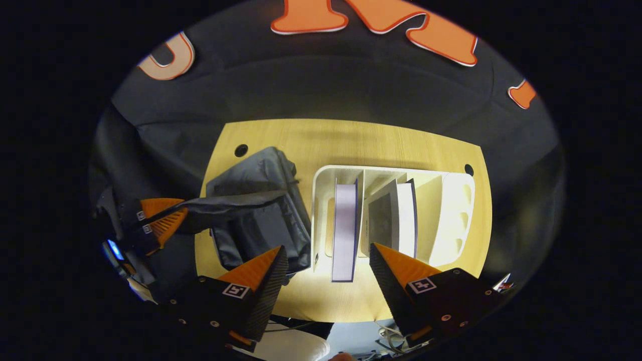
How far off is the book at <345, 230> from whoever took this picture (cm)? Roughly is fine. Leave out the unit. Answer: 21
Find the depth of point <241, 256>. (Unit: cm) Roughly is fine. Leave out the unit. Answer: 40
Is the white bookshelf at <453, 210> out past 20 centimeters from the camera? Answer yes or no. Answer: yes
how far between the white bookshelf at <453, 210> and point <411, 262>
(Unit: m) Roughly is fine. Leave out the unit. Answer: 0.27
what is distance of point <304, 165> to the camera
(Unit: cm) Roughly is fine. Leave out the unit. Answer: 50
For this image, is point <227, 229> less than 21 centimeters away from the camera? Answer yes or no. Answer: no
